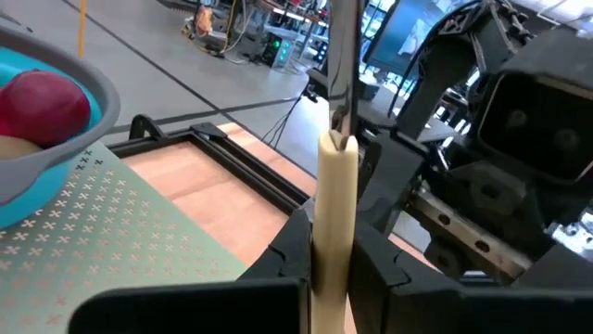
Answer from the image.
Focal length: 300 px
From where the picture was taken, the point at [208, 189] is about 548 millimetres away.
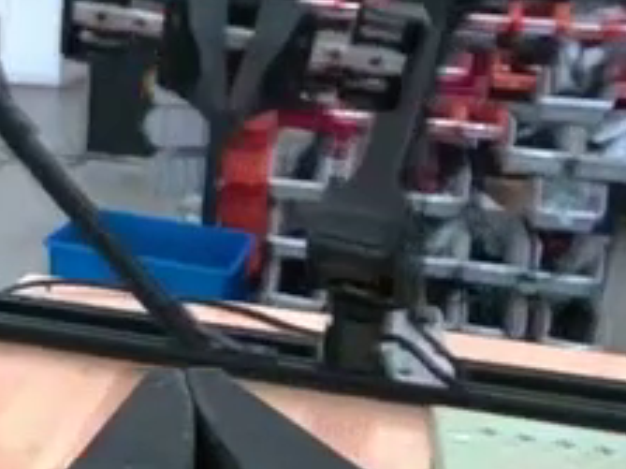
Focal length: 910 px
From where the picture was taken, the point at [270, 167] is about 2764 millimetres away.
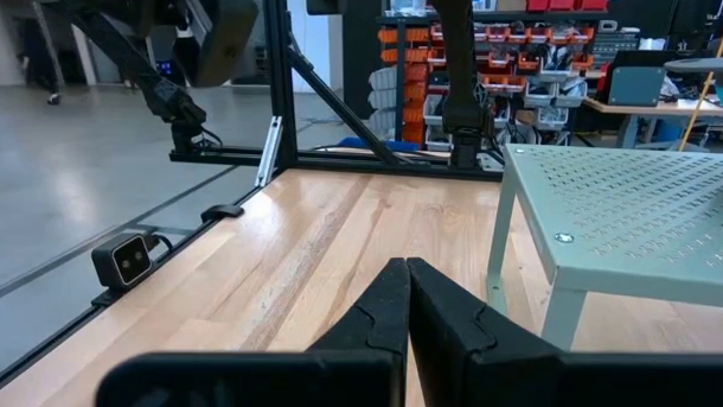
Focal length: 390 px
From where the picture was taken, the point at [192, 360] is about 35 millimetres away.
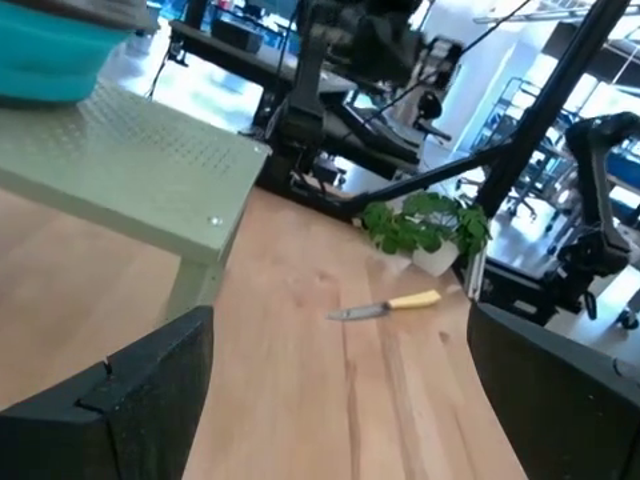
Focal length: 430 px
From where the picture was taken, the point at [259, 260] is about 542 millimetres away.
